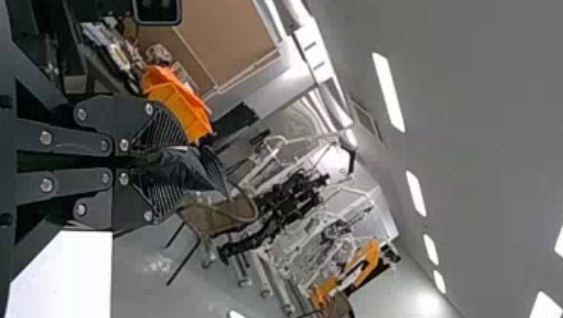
Find out if the spot at (227, 25) is farther than 2 metres from the camera
Return a boolean.
=> true
Looking at this photo, what's the depth of the spot at (560, 233)?
=> 2.65 metres
Tell me whether the spot at (61, 236) is closer to the camera than the spot at (495, 163). Return a boolean.
=> true
Is the spot at (251, 177) farther from the camera than the spot at (288, 181), or is it the other way around?
=> the spot at (251, 177)
What distance is the spot at (215, 26) from the camera at?
=> 3.54 metres
Please compute the straight-line distance between the spot at (288, 181) and the spot at (560, 233).
=> 2.37 metres
